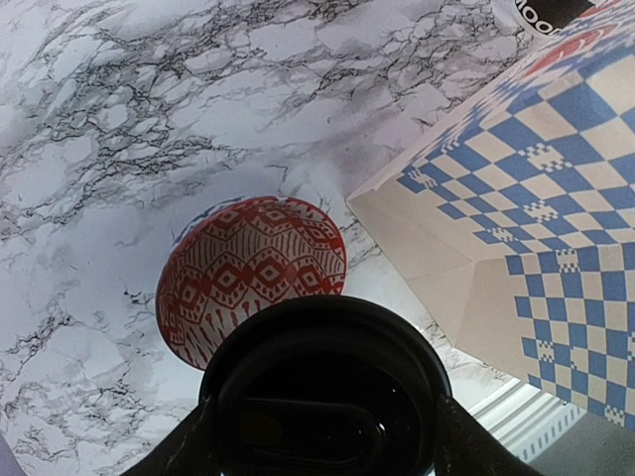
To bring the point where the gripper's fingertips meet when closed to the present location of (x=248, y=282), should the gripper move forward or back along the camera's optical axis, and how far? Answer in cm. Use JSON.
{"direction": "forward", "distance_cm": 5.8}

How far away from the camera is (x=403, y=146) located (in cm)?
25.6

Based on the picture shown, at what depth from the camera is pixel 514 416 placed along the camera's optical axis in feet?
0.878

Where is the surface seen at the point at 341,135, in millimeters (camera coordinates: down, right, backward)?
(-85, 14, -251)

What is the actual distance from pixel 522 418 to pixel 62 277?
451mm

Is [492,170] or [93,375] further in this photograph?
[93,375]

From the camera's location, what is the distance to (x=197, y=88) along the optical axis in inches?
9.37

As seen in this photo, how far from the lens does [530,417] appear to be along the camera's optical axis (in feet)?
0.887

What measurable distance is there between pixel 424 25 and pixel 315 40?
0.360ft

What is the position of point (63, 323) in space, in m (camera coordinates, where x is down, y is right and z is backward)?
(0.067, -0.221, -0.220)

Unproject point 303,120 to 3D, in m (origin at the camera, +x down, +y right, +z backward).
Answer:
(-0.096, -0.016, -0.247)

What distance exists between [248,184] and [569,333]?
22.3cm

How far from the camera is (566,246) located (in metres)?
0.114

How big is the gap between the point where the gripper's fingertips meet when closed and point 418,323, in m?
0.178

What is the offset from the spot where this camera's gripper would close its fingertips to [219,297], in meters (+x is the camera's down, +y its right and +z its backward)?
(-0.029, -0.050, -0.058)

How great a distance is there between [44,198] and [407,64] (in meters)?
0.340

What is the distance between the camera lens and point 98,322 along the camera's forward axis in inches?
8.84

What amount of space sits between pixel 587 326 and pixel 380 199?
0.125 metres

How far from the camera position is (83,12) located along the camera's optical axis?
0.733ft

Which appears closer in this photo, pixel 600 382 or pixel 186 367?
pixel 600 382

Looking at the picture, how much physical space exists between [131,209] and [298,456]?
0.728 feet

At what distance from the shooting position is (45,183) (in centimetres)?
22.0

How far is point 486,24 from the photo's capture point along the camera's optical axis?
10.75 inches

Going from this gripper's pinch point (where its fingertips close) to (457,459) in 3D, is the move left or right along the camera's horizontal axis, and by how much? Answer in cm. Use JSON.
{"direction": "right", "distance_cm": 3.0}

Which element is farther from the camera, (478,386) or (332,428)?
(478,386)
